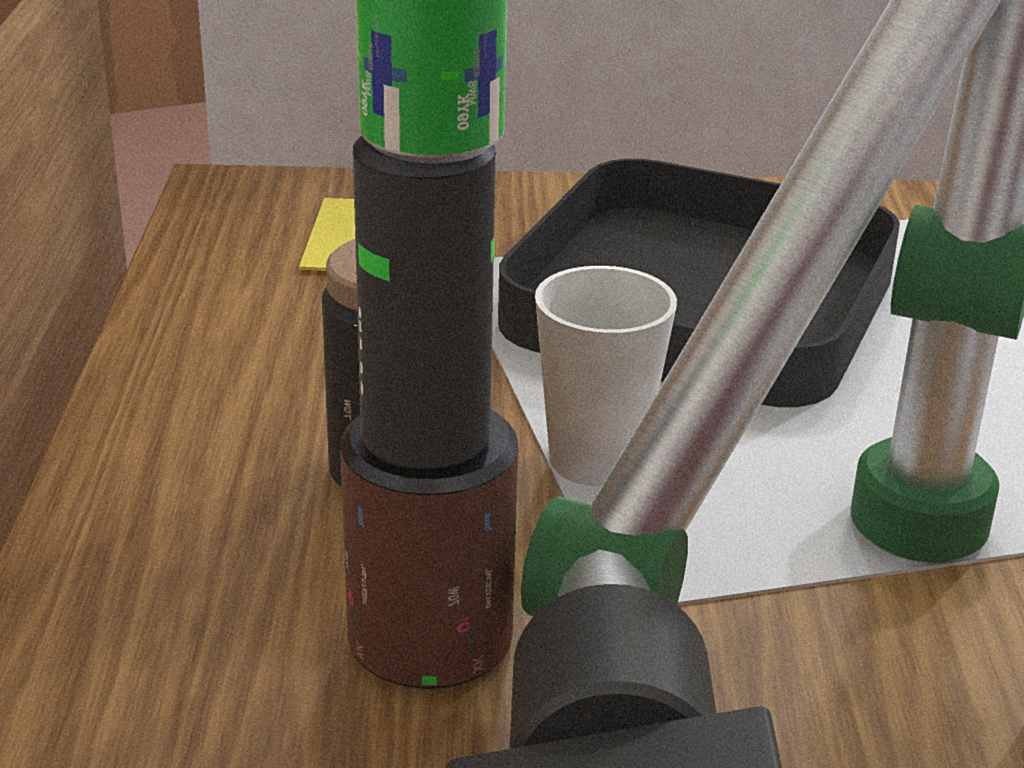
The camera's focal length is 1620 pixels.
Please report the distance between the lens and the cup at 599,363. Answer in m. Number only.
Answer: 0.786
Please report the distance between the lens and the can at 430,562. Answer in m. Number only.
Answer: 0.662
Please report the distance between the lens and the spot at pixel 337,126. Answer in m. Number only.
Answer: 1.368
